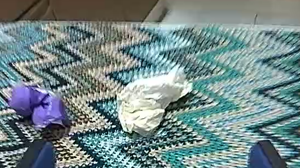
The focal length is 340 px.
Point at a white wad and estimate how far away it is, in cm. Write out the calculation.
Pixel: (152, 99)
Opposite edges: (123, 128), (176, 67)
Apparent size = sqrt((176 - 123)^2 + (128 - 67)^2) = 81 px
True size: about 7.2 cm
Distance = focal length * true size / apparent size = 340 * 7.2 / 81 = 30.2 cm
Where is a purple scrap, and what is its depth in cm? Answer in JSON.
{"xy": [39, 107], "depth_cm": 31.5}
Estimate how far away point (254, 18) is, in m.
1.160
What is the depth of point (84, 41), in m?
0.422
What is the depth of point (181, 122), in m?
0.293
